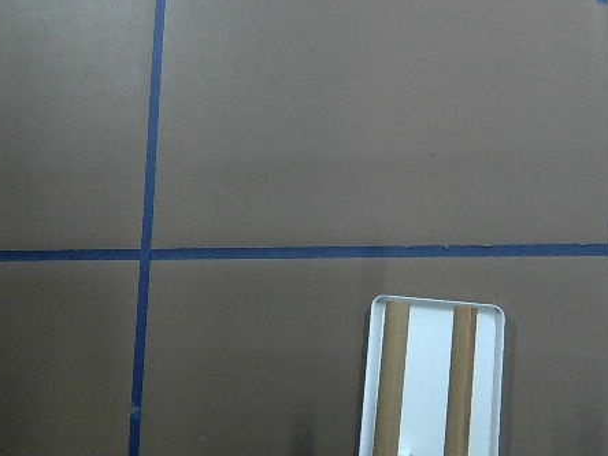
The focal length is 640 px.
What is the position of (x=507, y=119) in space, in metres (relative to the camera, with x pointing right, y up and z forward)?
(0.170, 0.090, 0.519)

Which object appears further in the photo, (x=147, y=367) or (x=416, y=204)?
(x=147, y=367)

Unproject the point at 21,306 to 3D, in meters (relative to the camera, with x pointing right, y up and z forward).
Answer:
(-0.262, -0.072, 0.617)

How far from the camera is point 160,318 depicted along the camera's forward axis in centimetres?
57.9

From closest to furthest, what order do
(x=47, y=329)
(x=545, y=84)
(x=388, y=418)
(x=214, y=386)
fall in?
(x=388, y=418) → (x=545, y=84) → (x=214, y=386) → (x=47, y=329)

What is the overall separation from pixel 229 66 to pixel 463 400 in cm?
36.6

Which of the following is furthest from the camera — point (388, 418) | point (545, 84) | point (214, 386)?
point (214, 386)

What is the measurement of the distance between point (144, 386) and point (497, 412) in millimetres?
300

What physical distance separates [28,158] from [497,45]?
0.45m

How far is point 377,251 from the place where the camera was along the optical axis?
1.756ft

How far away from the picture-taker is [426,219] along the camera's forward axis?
20.76 inches

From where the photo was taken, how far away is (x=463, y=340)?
0.40 m

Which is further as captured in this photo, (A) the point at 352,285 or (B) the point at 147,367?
(B) the point at 147,367

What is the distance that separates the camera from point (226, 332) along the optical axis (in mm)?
561

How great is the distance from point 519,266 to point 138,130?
0.37 meters

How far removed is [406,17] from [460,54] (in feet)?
0.20

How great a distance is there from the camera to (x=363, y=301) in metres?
0.53

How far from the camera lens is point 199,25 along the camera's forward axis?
607 mm

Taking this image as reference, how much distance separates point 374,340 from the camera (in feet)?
1.72

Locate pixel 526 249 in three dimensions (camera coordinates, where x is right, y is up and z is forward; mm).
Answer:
(179, -18, 504)

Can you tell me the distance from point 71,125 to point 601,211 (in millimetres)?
488

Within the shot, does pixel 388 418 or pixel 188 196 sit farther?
pixel 188 196

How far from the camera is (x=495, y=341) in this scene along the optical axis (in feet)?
1.63
